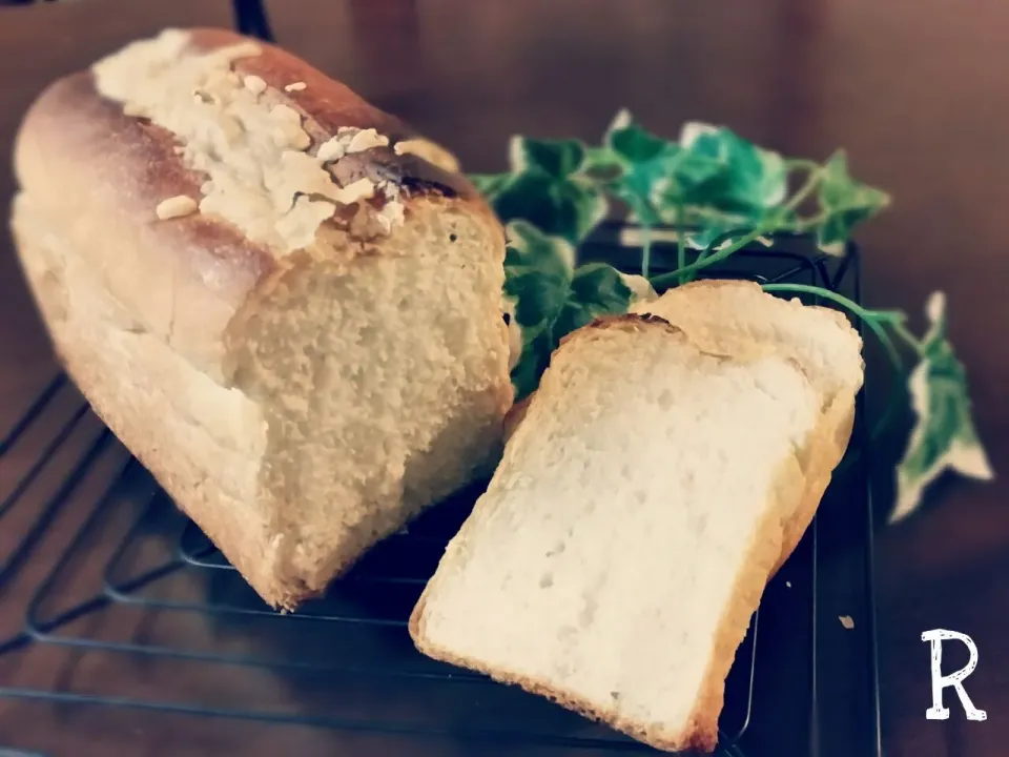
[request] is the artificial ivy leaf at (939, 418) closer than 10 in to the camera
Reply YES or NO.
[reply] NO.
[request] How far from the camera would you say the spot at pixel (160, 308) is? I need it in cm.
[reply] I'd estimate 44.8 cm.
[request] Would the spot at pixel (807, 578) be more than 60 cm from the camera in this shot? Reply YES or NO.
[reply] NO.
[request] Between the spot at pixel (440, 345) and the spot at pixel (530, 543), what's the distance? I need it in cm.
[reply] About 6.5 cm apart.
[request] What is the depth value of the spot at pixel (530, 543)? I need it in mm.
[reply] Somewhere near 466 mm.
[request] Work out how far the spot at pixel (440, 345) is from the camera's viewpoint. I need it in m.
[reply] It's 0.476 m away.
